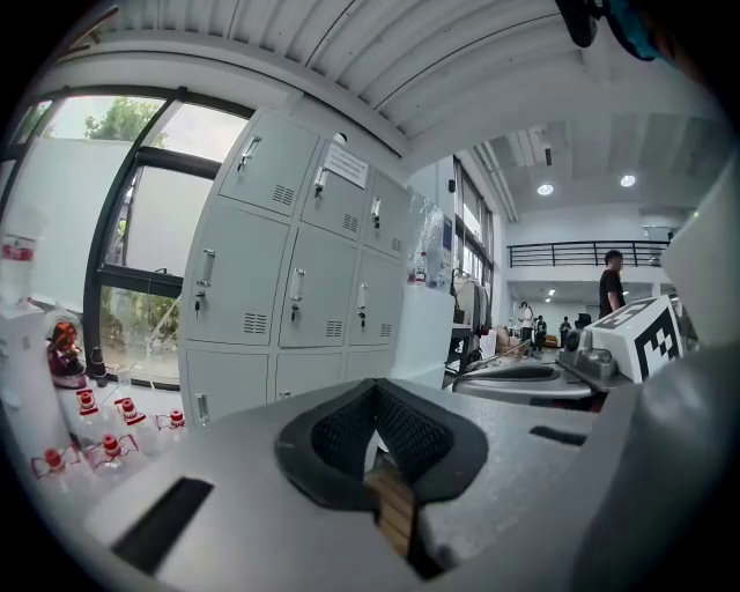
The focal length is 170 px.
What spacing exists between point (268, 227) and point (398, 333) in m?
0.773

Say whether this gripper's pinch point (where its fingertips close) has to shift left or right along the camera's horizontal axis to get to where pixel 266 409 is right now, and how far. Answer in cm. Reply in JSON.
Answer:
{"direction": "left", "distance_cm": 5.5}

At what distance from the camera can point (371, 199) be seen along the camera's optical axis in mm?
781

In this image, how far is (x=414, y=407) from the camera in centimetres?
7.1

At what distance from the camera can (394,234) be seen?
34.90 inches

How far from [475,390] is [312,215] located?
2.253 feet

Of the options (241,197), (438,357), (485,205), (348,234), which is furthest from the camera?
(485,205)

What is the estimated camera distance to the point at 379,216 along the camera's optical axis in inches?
32.11

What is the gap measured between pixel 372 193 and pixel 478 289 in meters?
2.105

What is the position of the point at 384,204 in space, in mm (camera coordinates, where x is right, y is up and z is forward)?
(70, 466, 834)

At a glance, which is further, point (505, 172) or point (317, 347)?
point (505, 172)

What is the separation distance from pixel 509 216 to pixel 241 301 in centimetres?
755.1

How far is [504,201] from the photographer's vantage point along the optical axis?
4.439 m

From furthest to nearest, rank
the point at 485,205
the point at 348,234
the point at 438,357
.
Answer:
the point at 485,205, the point at 438,357, the point at 348,234

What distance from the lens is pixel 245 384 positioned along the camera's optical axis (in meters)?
0.469

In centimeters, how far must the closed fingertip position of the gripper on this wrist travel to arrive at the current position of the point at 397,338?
84.4

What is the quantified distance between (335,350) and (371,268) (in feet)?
1.291

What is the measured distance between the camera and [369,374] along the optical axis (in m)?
0.806

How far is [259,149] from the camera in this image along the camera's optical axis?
452 millimetres

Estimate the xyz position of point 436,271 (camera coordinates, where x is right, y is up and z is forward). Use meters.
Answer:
(0.454, 0.166, 1.160)

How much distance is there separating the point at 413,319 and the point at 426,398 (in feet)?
2.831

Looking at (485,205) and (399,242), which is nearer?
(399,242)

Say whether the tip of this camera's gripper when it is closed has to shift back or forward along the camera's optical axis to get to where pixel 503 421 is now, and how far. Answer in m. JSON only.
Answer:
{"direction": "back", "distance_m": 0.065}

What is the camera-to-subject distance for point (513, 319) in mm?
4835

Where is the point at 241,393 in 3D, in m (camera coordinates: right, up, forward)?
(-0.431, -0.329, 0.457)

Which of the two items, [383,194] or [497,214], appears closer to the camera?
[383,194]

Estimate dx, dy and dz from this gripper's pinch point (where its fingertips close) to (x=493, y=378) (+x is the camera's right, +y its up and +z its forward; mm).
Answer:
(89, -13, 4)
